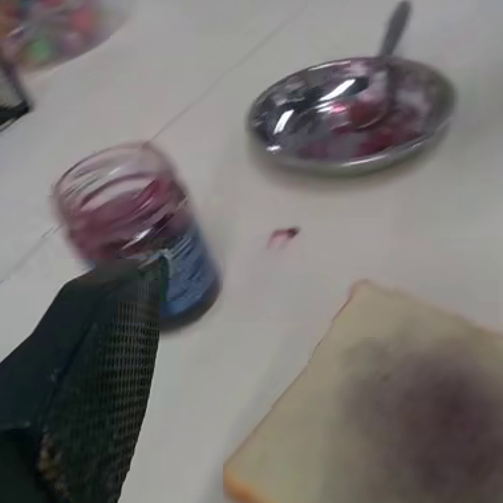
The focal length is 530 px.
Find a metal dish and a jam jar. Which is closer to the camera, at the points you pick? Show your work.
Metal dish: at (312, 137), depth ≈ 35.7 cm
Jam jar: at (120, 202), depth ≈ 21.1 cm
Depths: 21.1 < 35.7
Answer: jam jar
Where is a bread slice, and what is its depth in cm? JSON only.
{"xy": [424, 422], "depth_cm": 18.8}
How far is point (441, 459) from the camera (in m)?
0.18
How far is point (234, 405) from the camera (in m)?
0.22
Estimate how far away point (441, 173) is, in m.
0.31
